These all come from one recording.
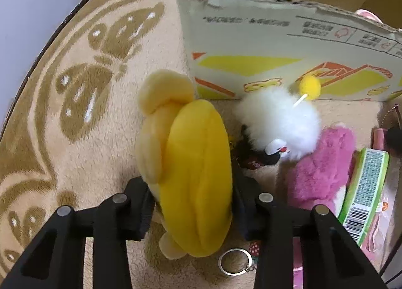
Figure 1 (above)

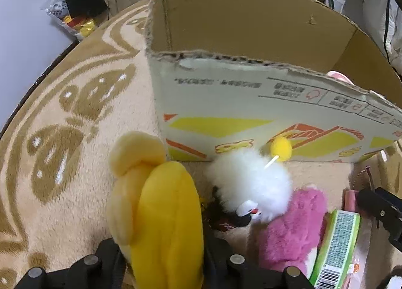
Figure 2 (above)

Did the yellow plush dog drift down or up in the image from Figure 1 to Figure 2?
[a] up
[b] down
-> [b] down
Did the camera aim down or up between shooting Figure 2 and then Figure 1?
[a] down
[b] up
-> [a] down
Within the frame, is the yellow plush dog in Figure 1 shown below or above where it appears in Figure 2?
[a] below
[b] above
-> [b] above
